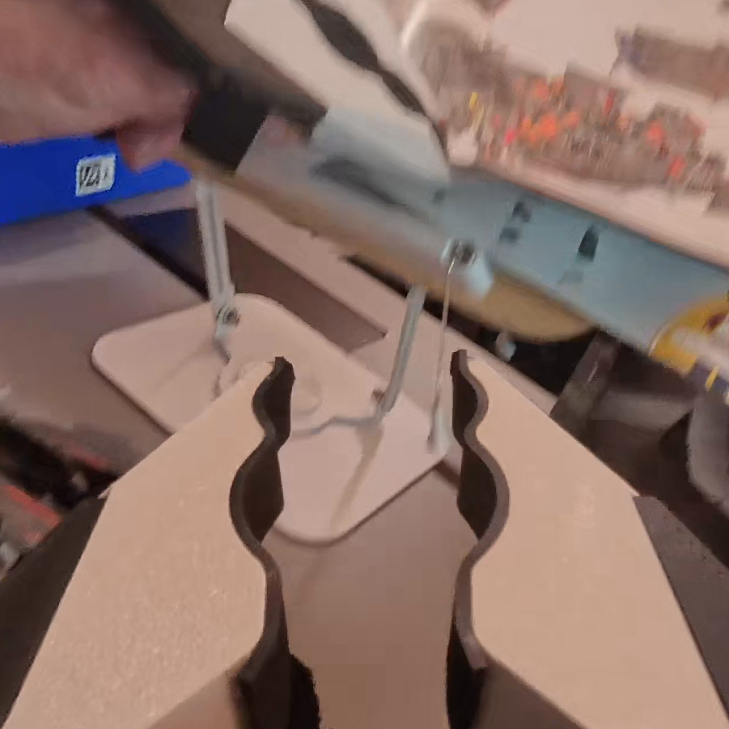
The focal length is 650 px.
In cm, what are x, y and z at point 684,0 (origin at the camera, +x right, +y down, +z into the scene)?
(16.0, -17.7, 34.3)

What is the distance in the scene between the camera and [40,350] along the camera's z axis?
44.1cm

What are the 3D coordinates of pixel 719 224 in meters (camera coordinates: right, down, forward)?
(0.147, -0.054, 0.275)

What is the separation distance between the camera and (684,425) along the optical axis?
0.390m

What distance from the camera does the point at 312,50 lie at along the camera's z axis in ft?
0.743

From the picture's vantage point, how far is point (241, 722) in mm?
67

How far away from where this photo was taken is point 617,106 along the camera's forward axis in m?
0.313

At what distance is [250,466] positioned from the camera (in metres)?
0.098

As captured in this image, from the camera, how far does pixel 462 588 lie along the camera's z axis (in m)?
0.076

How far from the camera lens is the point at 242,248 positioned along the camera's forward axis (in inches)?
25.22

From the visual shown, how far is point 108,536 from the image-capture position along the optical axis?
0.084 m
